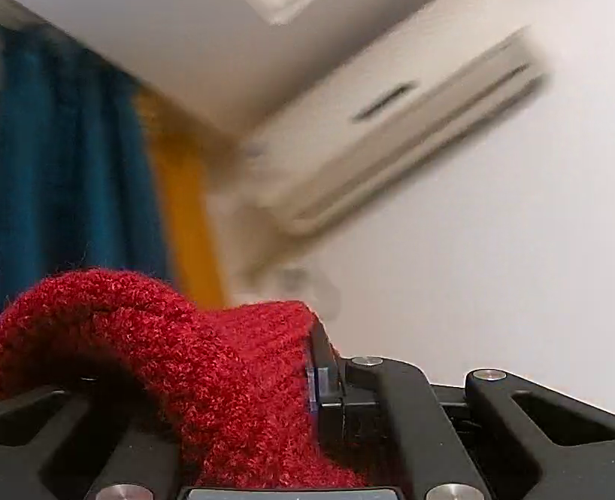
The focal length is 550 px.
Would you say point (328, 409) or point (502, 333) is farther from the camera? point (502, 333)
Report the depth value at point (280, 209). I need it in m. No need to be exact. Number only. 1.4
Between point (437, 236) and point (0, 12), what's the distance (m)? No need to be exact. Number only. 1.1
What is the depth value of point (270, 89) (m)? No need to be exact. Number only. 1.4
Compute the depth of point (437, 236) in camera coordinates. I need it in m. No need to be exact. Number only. 1.3
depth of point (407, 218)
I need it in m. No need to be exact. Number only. 1.3
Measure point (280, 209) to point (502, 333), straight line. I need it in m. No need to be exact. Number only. 0.6
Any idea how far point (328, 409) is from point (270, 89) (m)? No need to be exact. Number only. 1.4
